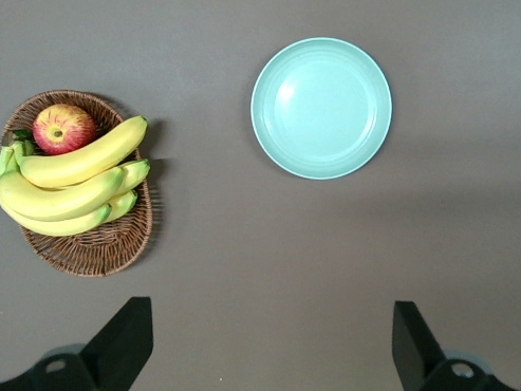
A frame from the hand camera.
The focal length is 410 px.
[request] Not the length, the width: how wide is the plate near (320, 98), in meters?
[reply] around 0.199 meters
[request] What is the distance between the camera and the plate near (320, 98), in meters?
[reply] around 0.594 meters
